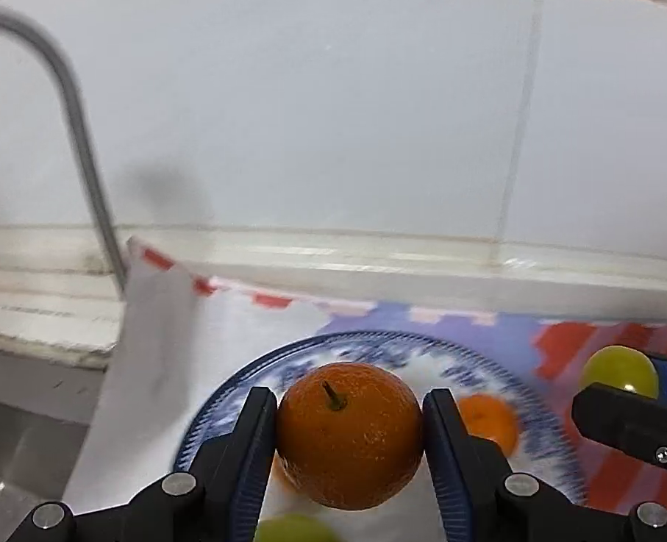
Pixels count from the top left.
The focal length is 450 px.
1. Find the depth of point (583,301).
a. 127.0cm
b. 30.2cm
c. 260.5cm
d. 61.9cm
b
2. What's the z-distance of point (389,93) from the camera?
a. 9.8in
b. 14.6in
a
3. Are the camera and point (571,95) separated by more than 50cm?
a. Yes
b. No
b
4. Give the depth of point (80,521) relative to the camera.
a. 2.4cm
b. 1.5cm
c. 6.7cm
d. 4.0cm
c
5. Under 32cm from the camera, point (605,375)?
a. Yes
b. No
a
